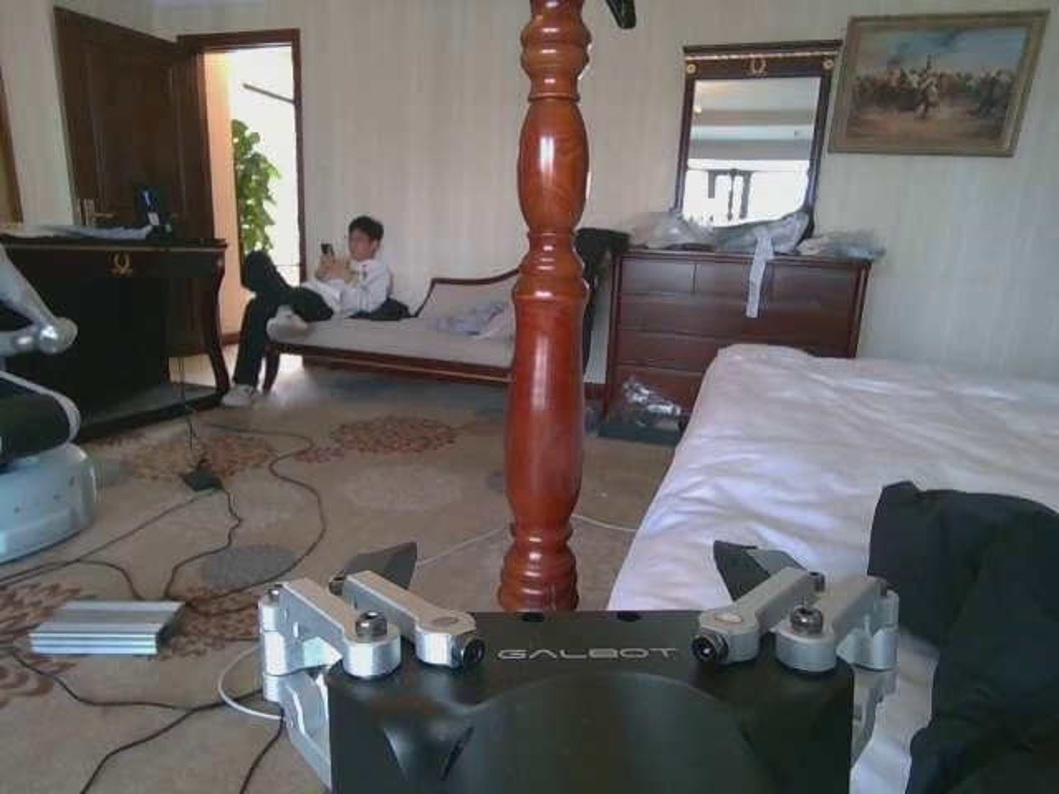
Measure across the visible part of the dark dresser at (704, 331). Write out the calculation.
True span ≈ 114.5 cm
Opposite edges: (611, 327), (858, 339)
Span in pixels = √((858 − 611)² + (339 − 327)²) = 247 px
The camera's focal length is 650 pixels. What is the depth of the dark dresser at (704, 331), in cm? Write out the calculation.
Distance = focal length × true span ÷ span in pixels = 650 × 114.5 ÷ 247 = 301.3 cm
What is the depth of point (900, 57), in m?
3.09
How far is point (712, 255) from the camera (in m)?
3.08
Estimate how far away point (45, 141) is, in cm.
366.3
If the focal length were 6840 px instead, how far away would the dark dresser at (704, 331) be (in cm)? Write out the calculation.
Distance = focal length × true span ÷ span in pixels = 6840 × 114.5 ÷ 247 = 3170.8 cm
